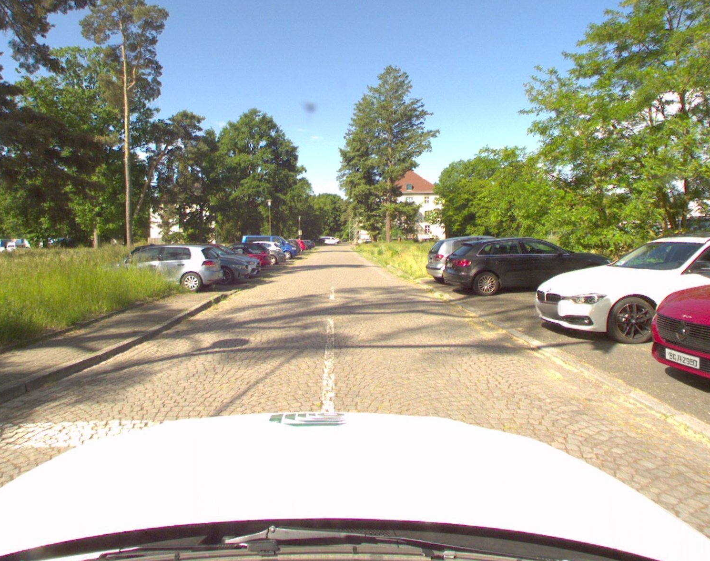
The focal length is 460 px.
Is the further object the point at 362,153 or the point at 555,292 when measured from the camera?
the point at 362,153

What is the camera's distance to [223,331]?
7966 millimetres

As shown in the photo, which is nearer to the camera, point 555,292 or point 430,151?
point 555,292

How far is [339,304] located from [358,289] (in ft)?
11.1

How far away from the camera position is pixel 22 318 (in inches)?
258

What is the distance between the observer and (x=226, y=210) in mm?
74538

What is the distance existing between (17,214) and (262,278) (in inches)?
2935

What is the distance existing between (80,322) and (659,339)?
854cm

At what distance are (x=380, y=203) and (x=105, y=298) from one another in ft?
233

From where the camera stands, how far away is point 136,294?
415 inches

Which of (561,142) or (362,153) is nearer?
(561,142)

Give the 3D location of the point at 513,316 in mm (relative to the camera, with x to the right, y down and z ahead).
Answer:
(2999, 656, 9483)

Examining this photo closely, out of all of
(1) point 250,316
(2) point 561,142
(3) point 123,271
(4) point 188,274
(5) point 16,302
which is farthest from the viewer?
(2) point 561,142

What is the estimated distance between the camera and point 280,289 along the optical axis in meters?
14.6

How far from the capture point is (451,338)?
736 cm

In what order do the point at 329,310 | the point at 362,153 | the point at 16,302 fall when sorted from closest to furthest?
the point at 16,302
the point at 329,310
the point at 362,153

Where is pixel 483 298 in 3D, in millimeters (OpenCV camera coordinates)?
(3098, 394, 12045)

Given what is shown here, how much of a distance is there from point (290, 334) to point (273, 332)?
0.42 metres

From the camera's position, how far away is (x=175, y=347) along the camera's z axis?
6.97 m

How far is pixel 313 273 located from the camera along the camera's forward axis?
20.8m

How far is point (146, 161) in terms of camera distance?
64792 mm

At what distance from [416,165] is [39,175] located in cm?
6460

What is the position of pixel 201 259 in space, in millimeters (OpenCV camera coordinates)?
(-4834, -653, 13914)
